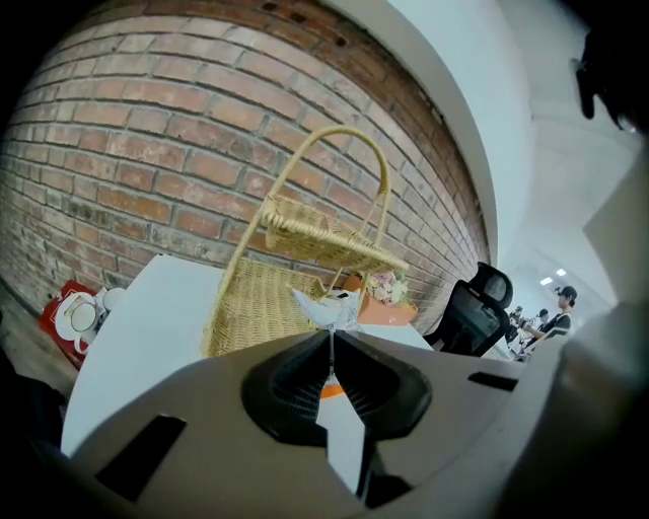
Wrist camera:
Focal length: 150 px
what depth is the packet at column 331, row 307 at
Give it in inches. A rough figure will do. Answer: 5 inches
camera to pixel column 220, row 265 distance pls
Give it in inches. A rough figure will do. Answer: 13 inches
Looking at this photo, what's the depth of pixel column 438, row 148? Give it in inches. A rough figure will do. Answer: 16 inches
How far is the basket at column 253, row 299 to the packet at column 331, row 307? Give it in inches. A rough figure will do. Answer: 9 inches
Which is farther out, pixel column 280, row 234 or the basket at column 253, row 299? Answer: the basket at column 253, row 299
Compute the depth of pixel column 285, row 270 in camera coordinates. Give it in inches. A rough figure will do. Answer: 14 inches
Looking at this photo, would you say pixel column 349, row 201 is nearer to the camera than pixel column 440, row 247? True or false? Answer: true
Pixel column 456, row 177 is how far from the camera? Give it in inches. A rough figure will do. Answer: 19 inches
